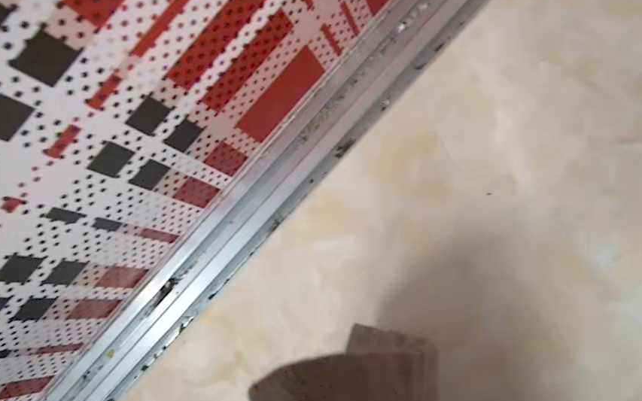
Need depth of the spot at pixel (166, 111) from the camera. Roughly is fine. Tell me briefly.
Answer:
The spot at pixel (166, 111) sits 27 cm from the camera.
Need depth of the spot at pixel (633, 63) from the camera. Roughly is fine. Tell me briefly.
Answer:
The spot at pixel (633, 63) sits 26 cm from the camera.
Need depth of the metal rail located at (355, 118) from the camera. Roughly is fine. Tell me briefly.
Answer:
The metal rail located at (355, 118) sits 32 cm from the camera.
Need depth of the spot at pixel (98, 261) from the camera. Roughly is fine. Tell me briefly.
Answer:
The spot at pixel (98, 261) sits 33 cm from the camera.
Need depth of the spot at pixel (332, 129) from the camera. Roughly is fine. Tell me briefly.
Answer:
The spot at pixel (332, 129) sits 32 cm from the camera.
